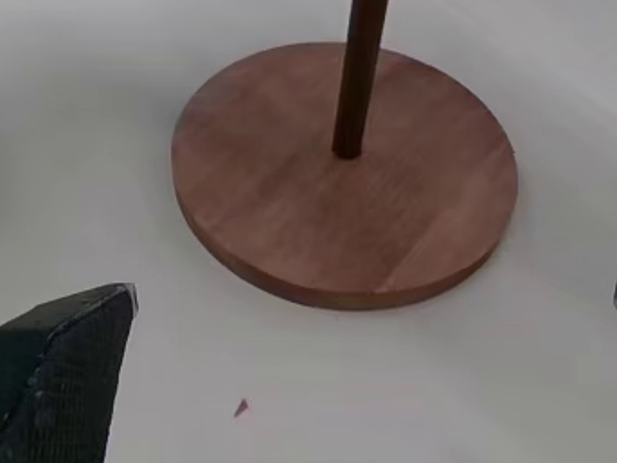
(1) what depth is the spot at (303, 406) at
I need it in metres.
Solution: 0.215 metres
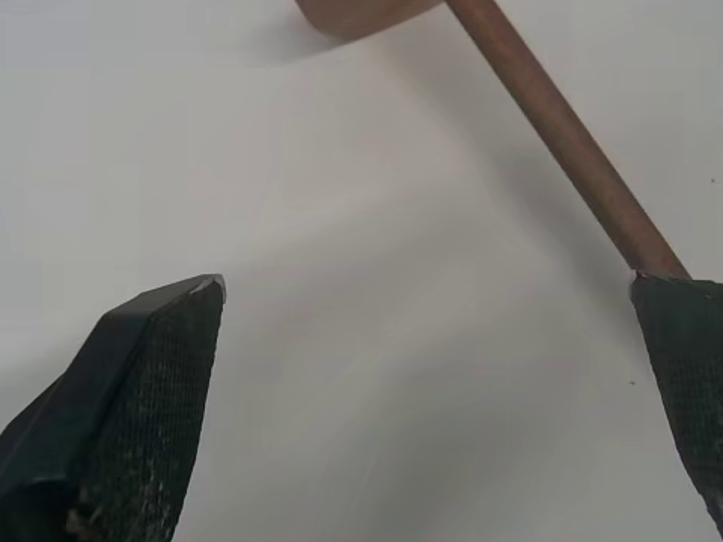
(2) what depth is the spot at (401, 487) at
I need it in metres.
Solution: 0.125 metres
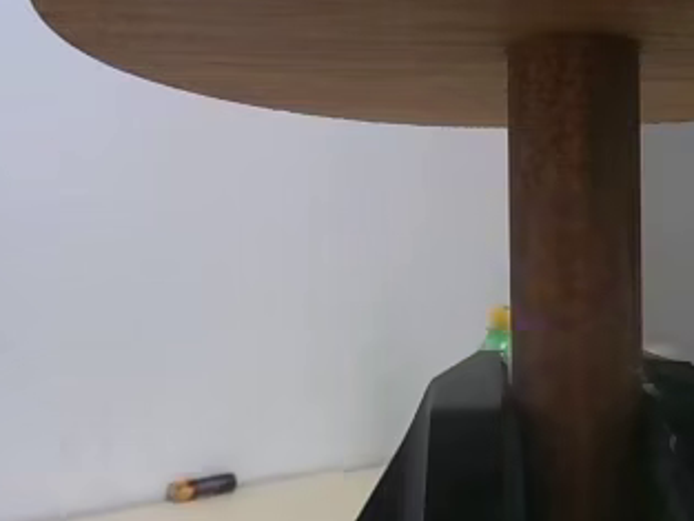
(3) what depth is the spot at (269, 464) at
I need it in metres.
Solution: 0.698 metres
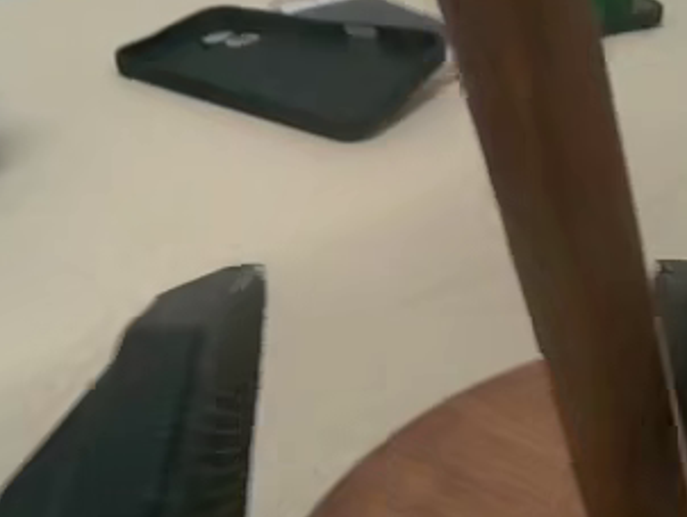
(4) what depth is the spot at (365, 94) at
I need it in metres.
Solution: 0.363 metres
